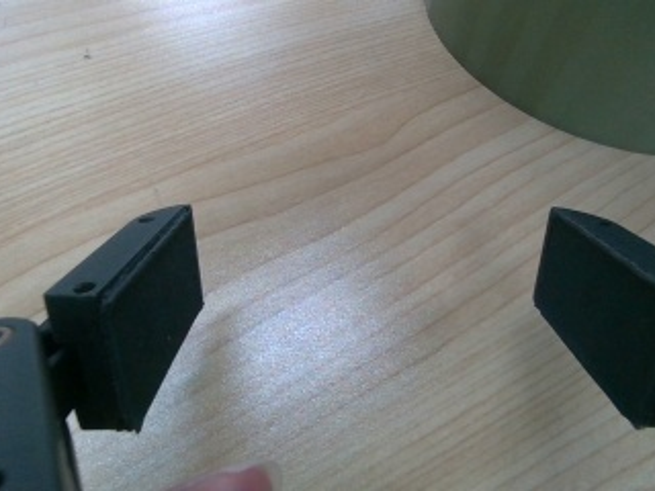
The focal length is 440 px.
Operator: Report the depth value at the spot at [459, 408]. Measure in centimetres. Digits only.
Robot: 10.9
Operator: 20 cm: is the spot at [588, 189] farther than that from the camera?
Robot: no
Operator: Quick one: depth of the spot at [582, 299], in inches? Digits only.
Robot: 3.4
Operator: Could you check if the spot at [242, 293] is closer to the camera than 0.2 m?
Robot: yes
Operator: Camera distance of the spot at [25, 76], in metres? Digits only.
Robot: 0.158
